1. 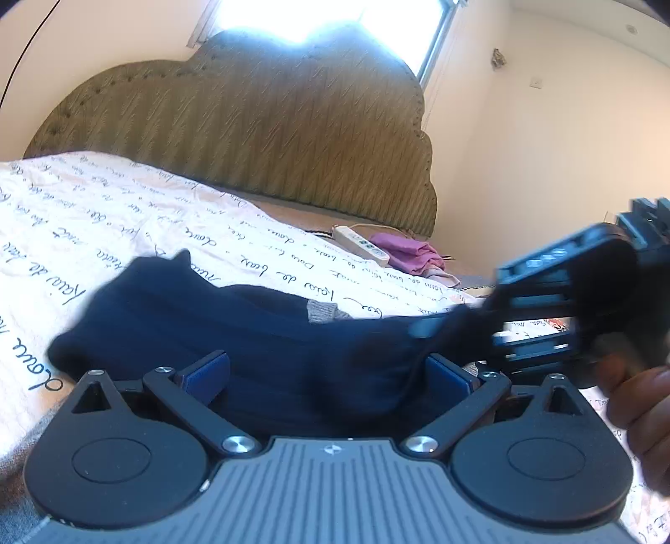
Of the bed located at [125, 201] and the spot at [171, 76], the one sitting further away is the spot at [171, 76].
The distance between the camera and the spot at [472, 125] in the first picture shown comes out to one hundred ninety-five centimetres.
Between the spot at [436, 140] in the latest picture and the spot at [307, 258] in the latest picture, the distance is one hundred sixty-nine centimetres.
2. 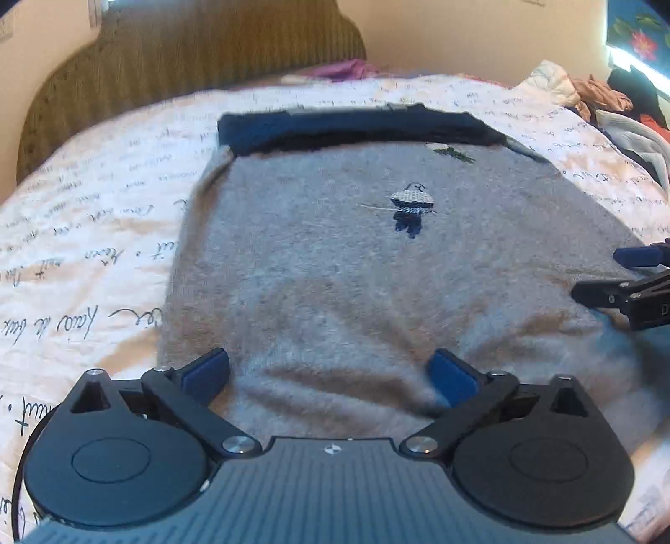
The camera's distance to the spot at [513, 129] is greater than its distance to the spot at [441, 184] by eighteen centimetres.
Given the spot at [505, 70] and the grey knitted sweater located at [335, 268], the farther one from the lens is the spot at [505, 70].
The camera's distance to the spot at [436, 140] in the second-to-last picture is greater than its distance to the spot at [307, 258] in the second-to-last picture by one hundred twenty-eight centimetres.
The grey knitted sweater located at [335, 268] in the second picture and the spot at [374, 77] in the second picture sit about one hundred centimetres from each other.
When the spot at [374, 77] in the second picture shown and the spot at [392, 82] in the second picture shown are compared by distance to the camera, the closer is the spot at [392, 82] in the second picture shown.
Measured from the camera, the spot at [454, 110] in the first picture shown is one hundred seventy-two centimetres away.
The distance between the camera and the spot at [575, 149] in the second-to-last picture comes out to one hundred forty-seven centimetres.
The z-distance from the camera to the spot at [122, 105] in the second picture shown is seventy-six centimetres.
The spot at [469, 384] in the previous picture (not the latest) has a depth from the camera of ten centimetres.
